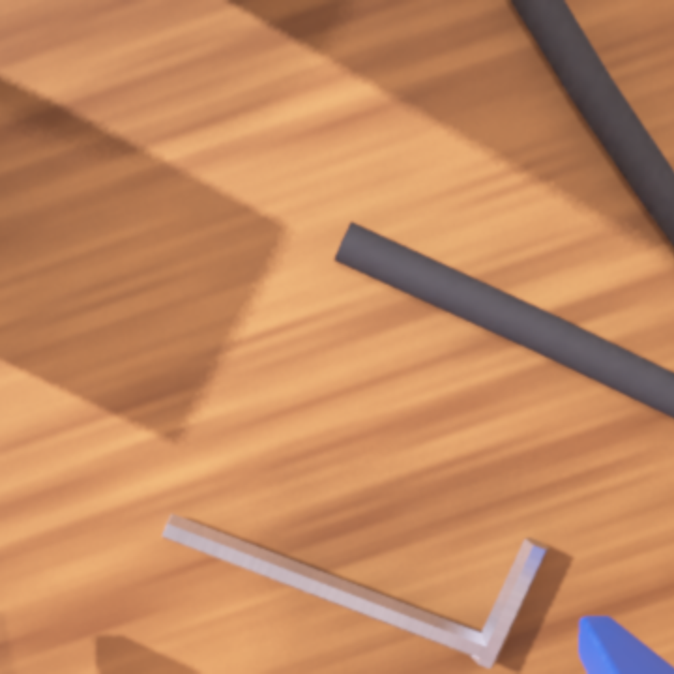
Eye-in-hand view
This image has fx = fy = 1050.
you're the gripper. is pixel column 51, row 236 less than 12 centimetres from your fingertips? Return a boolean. true
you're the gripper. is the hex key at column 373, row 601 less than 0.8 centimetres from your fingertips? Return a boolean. false
